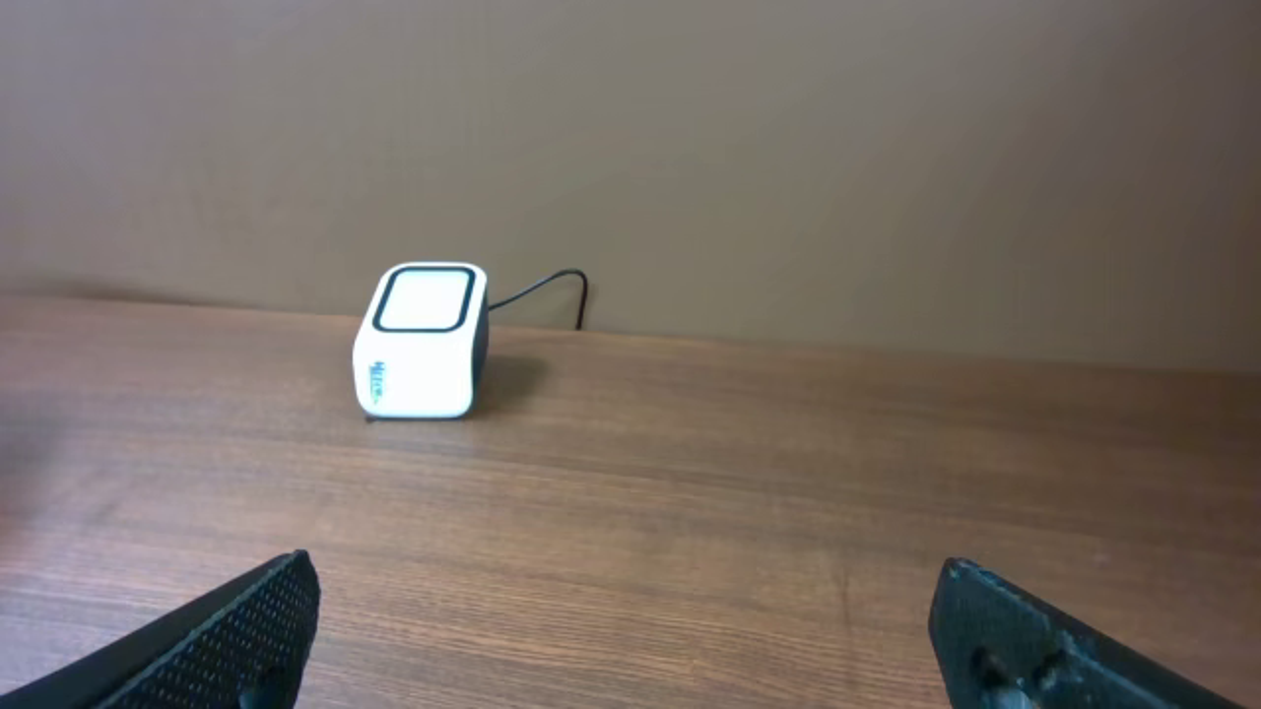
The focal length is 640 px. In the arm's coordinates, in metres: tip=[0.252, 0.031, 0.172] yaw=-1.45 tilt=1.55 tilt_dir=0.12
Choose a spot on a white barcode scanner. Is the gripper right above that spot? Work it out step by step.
White barcode scanner: at (422, 341)
Going straight down, the gripper lands: below the picture
Gap right in the picture ≈ -0.152 m
Gap up in the picture ≈ 0.365 m
Picture right, in the arm's axes = (cos(yaw), sin(yaw)) = (cos(-1.45), sin(-1.45)) = (0.121, -0.993)
Picture up, in the arm's axes = (-sin(yaw), cos(yaw)) = (0.993, 0.121)
Move = gap right × picture right + gap up × picture up = -0.152 × (0.121, -0.993) + 0.365 × (0.993, 0.121) = (0.344, 0.195) m
New position = tip + move = (0.252, 0.031) + (0.344, 0.195) = (0.596, 0.226) m
Length of the move = √(0.344² + 0.195²) = 0.395 m
Lined up (within 0.02 m)? 0.395 ≥ 0.02, so no
